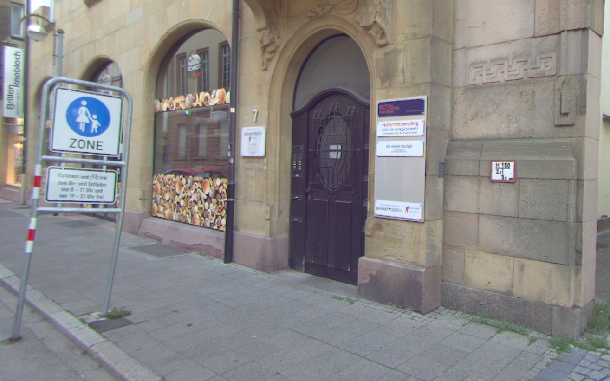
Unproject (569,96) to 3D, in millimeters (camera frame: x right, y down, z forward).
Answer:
(2281, -776, 3683)

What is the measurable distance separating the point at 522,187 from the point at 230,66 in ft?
14.4

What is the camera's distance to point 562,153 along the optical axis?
368cm

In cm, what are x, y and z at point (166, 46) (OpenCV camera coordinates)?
(-267, -271, 916)

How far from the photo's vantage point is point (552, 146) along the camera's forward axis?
12.3 feet

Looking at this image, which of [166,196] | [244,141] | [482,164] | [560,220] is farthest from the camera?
[166,196]

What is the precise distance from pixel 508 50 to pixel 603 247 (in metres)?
4.19

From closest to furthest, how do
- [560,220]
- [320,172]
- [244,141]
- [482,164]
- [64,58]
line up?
[560,220] → [482,164] → [320,172] → [244,141] → [64,58]

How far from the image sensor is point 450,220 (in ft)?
14.8

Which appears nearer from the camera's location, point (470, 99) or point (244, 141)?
point (470, 99)

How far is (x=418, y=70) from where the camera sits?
440 cm

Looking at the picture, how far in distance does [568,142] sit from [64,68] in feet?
41.8

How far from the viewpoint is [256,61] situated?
254 inches

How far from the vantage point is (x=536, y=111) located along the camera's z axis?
389cm

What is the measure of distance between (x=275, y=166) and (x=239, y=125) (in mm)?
916

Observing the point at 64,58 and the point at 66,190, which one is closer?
the point at 66,190

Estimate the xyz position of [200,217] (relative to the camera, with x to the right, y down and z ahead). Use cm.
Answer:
(-175, 44, 808)

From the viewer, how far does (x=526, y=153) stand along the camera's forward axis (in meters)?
3.91

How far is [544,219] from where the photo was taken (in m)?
3.78

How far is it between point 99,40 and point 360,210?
8478mm

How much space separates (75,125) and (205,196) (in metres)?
3.38

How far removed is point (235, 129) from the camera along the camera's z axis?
675cm

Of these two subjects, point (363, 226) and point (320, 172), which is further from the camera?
point (320, 172)
